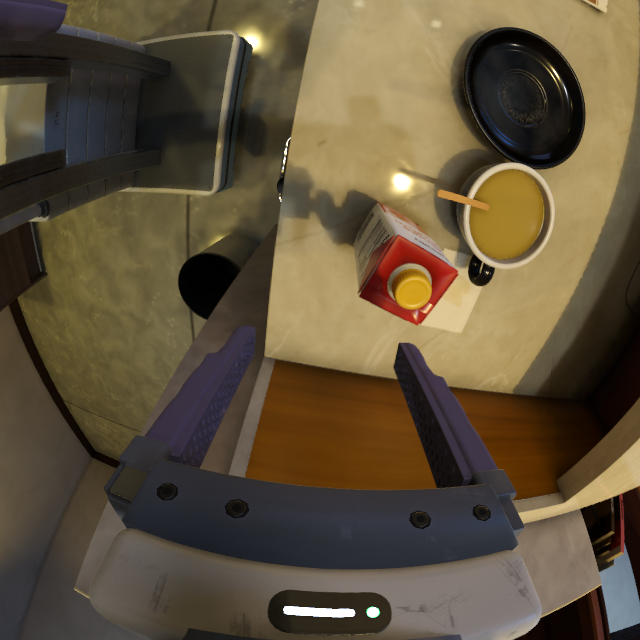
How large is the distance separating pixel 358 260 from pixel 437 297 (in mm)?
78

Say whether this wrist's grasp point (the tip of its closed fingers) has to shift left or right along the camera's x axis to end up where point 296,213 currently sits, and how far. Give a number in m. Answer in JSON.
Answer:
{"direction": "left", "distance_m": 0.028}

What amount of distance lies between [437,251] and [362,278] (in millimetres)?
60

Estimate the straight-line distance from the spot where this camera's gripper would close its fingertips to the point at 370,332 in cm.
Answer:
21.6

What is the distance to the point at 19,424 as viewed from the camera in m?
1.455

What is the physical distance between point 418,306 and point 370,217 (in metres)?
0.124

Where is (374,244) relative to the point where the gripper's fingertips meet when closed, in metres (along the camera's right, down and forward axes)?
(0.038, -0.074, 0.054)

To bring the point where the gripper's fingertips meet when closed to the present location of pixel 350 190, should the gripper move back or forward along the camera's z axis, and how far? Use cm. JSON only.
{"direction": "forward", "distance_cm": 11.3}

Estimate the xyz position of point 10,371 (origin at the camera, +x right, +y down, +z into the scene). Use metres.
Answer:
(-2.425, 0.404, 1.391)

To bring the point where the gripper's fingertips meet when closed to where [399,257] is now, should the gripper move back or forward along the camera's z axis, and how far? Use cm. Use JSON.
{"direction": "forward", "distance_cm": 2.3}

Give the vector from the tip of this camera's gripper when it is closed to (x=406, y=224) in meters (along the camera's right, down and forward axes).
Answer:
(0.070, -0.097, 0.068)

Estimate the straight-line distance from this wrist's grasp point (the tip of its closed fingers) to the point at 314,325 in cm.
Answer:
20.8

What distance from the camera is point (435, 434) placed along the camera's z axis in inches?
3.84

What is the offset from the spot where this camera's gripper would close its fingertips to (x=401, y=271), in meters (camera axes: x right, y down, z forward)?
(0.051, -0.048, 0.025)

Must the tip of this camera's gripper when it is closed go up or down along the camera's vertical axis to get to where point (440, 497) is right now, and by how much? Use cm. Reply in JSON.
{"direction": "down", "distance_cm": 2.4}

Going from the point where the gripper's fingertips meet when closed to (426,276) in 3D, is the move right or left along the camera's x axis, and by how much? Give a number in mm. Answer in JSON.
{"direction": "right", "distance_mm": 69}

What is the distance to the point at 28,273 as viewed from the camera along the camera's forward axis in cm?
116.2

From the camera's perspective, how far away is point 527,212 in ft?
0.736

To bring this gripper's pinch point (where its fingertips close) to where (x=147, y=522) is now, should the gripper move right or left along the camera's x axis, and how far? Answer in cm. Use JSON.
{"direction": "left", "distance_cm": 3.6}

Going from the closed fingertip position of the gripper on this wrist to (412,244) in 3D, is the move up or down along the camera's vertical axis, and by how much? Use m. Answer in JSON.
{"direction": "up", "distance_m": 0.066}
